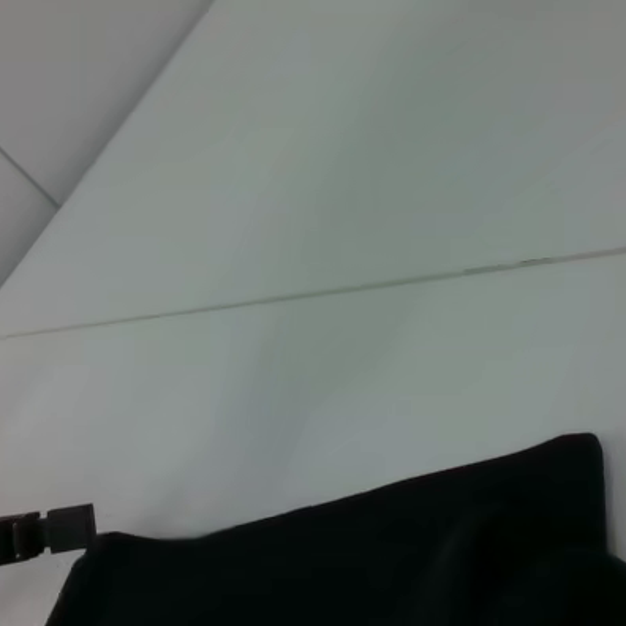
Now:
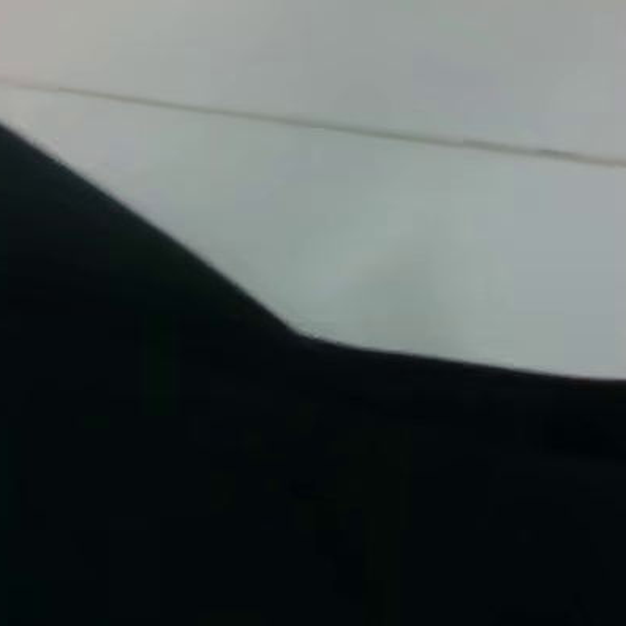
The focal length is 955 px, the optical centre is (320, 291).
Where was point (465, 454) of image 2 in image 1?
[494, 526]
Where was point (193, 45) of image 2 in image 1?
[252, 247]
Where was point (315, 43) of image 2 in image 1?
[339, 218]
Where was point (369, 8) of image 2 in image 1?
[373, 175]
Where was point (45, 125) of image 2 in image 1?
[163, 348]
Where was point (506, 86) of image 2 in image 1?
[484, 213]
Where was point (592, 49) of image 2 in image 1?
[541, 162]
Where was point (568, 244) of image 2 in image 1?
[547, 334]
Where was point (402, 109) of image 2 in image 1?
[412, 256]
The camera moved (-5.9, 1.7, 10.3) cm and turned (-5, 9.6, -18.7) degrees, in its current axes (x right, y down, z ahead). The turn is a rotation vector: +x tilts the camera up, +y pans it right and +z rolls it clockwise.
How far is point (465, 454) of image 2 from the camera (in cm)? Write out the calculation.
Same point in image 1: (494, 526)
Lens distortion: small
Without the rotation = (494, 526) rotated by (5, -9.6, 18.7) degrees = (265, 455)
Shift in x = 265 - 465 = -200 px
Pixels from centre = 265 - 320 = -55 px
Depth = (focal length * move right - pixels from centre * move ahead) / shift = (955 * (-5.9) - (-55) * 10.3) / (-200) = (-5634.5 - (-566.5)) / (-200) = -5068 / (-200) = 25.3 cm
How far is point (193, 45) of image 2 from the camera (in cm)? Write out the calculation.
Same point in image 1: (252, 247)
Lens distortion: small
Without the rotation = (252, 247) rotated by (5, -9.6, 18.7) degrees = (122, 115)
Shift in x = 122 - 193 = -71 px
Pixels from centre = 122 - 320 = -198 px
Depth = (focal length * move right - pixels from centre * move ahead) / shift = (955 * (-5.9) - (-198) * 10.3) / (-71) = (-5634.5 - (-2039.4)) / (-71) = -3595.1 / (-71) = 50.6 cm
